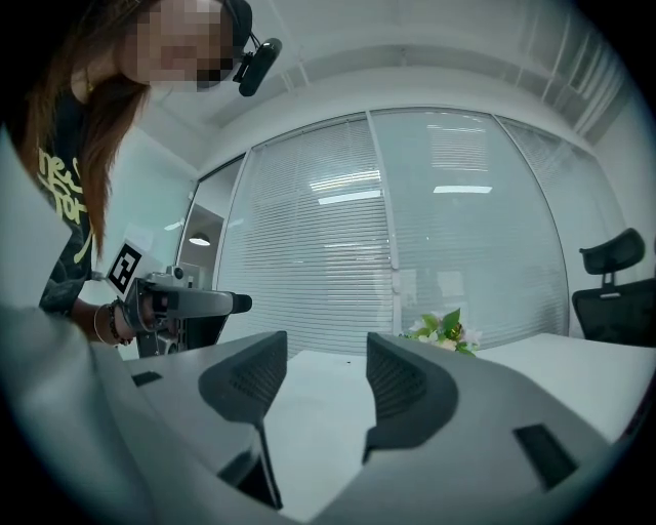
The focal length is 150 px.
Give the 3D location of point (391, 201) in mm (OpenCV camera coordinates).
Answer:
(302, -276, 689)

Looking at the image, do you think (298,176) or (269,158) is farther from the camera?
(269,158)

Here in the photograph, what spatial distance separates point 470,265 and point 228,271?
1313 millimetres

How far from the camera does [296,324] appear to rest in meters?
0.695

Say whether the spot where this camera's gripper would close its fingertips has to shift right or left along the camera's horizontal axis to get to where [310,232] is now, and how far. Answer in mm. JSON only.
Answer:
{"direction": "left", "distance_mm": 87}

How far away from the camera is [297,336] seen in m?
0.678

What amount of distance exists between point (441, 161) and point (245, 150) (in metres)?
1.588

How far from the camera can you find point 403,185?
27.13 inches

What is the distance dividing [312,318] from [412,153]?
103.3cm

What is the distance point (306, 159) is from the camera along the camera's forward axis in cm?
95.0

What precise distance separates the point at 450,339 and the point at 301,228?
78.4cm

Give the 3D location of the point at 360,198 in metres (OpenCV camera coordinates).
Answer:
(0.165, -0.311, 0.756)

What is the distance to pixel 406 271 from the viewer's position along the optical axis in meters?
0.602

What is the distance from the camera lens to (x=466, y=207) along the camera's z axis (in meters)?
0.569

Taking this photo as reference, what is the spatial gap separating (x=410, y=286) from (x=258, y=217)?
36.87 inches

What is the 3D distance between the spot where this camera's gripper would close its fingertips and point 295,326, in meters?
0.663

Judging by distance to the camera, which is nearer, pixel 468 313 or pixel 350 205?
pixel 468 313

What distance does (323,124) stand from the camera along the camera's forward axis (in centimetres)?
100.2

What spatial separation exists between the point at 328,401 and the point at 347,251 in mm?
570

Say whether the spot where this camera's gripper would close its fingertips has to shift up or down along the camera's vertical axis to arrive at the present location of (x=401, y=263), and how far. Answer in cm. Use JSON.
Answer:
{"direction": "up", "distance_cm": 3.6}

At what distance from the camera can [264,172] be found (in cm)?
104.2

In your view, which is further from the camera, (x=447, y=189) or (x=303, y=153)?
(x=303, y=153)

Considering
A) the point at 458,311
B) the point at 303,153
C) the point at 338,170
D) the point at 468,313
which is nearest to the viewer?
the point at 458,311

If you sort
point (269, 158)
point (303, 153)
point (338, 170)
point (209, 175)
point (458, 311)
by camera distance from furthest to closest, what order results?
point (209, 175)
point (269, 158)
point (303, 153)
point (338, 170)
point (458, 311)

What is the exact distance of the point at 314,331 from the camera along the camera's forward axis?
665 millimetres

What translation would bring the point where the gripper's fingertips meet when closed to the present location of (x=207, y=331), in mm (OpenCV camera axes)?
(-159, 47, 63)

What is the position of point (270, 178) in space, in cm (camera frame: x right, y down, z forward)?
(-41.7, -57.6, 100.3)
